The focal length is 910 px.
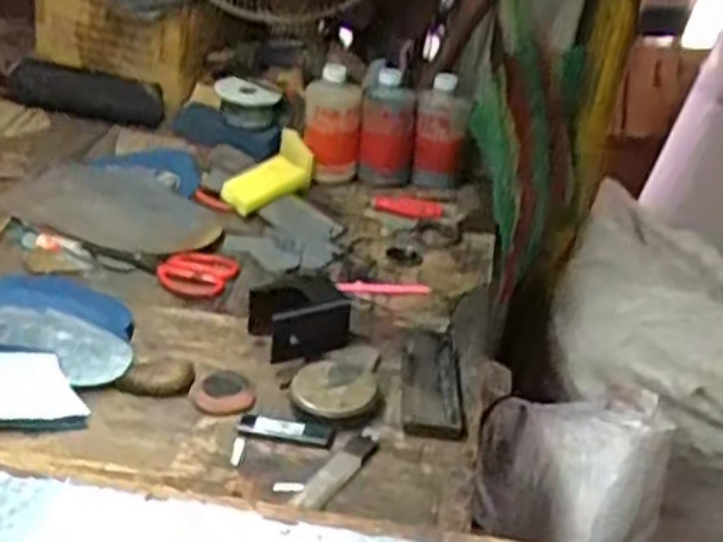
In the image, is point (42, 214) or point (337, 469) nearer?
point (337, 469)

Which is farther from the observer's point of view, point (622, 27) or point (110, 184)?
point (622, 27)

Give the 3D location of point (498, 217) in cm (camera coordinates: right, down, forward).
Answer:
(18.8, -7.4, 125.7)

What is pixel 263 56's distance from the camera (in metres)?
1.40

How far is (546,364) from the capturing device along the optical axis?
5.004 feet

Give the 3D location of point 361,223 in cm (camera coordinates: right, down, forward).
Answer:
(0.0, -6.2, 117.8)

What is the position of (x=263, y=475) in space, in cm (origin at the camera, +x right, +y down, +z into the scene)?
(-8.1, 16.8, 75.1)

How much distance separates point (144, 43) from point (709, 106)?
1.33m

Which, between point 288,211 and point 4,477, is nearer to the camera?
point 4,477

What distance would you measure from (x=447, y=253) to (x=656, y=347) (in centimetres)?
34.2

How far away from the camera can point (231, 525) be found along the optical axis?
0.66 meters

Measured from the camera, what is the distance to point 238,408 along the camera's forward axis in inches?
31.83

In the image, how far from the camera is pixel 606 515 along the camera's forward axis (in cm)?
103.1

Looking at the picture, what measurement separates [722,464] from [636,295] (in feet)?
0.83

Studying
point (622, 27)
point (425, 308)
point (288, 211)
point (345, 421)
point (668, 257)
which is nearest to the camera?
point (345, 421)

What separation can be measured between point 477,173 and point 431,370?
49.4 cm

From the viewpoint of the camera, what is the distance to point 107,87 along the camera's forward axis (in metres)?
1.36

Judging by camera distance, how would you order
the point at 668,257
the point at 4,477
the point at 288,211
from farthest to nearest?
the point at 668,257 > the point at 288,211 > the point at 4,477

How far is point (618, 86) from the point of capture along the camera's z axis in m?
2.01

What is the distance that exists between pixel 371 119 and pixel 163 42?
319 millimetres

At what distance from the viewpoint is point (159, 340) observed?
903 millimetres

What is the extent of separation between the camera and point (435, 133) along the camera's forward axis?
125.9 cm

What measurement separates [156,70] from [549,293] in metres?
0.69
